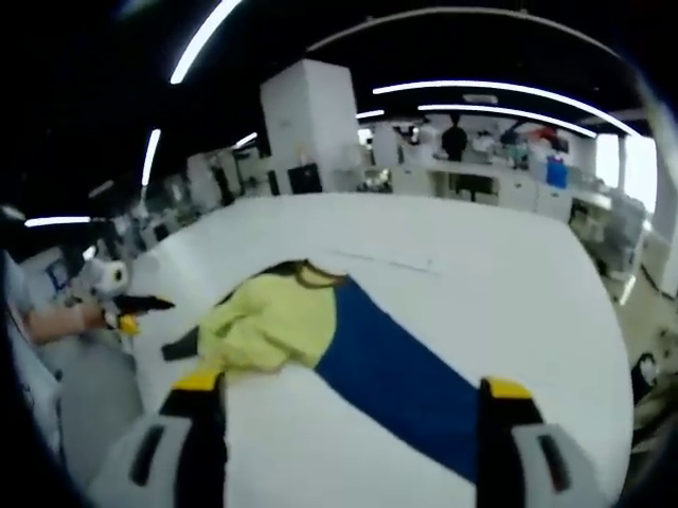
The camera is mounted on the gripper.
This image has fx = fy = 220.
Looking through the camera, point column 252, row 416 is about 0.224 metres away.
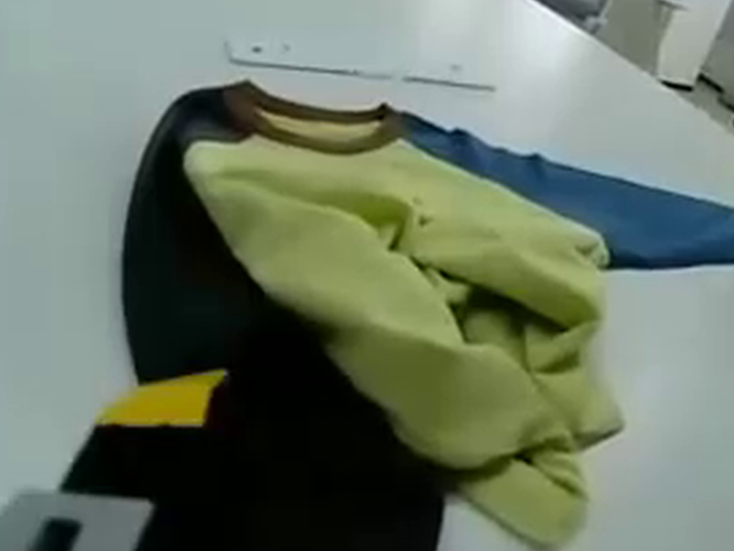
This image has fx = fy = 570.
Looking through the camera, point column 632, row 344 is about 0.317 metres away.
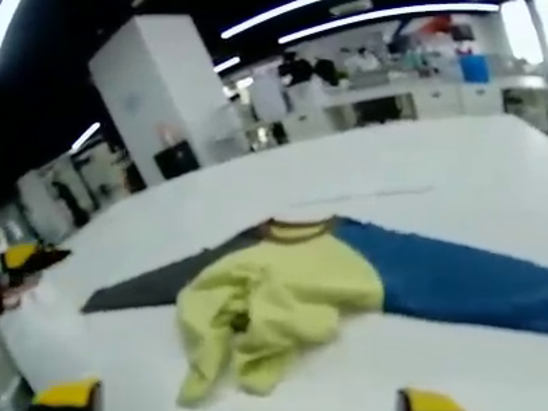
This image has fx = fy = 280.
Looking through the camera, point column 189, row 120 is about 2.807 metres away.
